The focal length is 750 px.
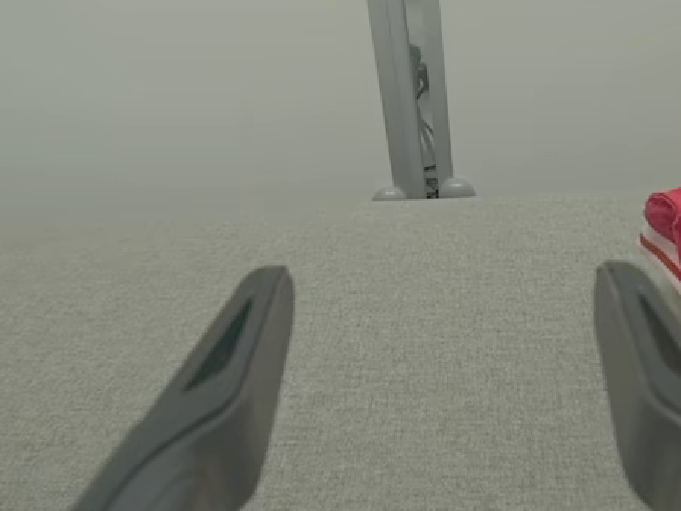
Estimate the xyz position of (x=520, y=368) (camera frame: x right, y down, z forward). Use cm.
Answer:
(7.9, 5.0, 32.8)

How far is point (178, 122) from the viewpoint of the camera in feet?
2.701

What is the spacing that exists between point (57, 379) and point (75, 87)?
20.84 inches

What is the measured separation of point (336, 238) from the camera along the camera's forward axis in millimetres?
470

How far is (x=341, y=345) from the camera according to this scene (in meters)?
0.363

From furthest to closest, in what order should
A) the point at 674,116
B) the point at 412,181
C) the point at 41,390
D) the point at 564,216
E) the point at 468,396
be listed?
1. the point at 412,181
2. the point at 674,116
3. the point at 564,216
4. the point at 41,390
5. the point at 468,396

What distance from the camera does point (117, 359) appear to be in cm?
37.9

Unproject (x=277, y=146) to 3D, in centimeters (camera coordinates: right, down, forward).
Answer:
(-6.8, -11.8, 82.0)

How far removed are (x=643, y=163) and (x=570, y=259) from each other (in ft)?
1.365

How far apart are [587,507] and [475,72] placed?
562 mm

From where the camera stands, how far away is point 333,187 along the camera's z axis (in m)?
0.830

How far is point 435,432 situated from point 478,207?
0.705 ft

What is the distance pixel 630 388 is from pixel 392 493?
8.09 inches

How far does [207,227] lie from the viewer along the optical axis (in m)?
0.513

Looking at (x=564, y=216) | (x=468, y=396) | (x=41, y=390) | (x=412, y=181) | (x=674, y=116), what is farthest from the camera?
(x=412, y=181)

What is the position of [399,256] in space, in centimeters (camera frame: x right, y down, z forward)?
(3.4, 0.0, 43.6)

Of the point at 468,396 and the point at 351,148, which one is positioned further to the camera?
the point at 351,148

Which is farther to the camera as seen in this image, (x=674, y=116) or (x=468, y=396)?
(x=674, y=116)

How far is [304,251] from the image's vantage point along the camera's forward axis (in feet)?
1.493

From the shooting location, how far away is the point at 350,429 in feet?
1.024

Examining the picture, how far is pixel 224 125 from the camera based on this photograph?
81.7cm

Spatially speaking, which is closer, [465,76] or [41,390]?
[41,390]

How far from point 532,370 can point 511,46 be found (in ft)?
1.595
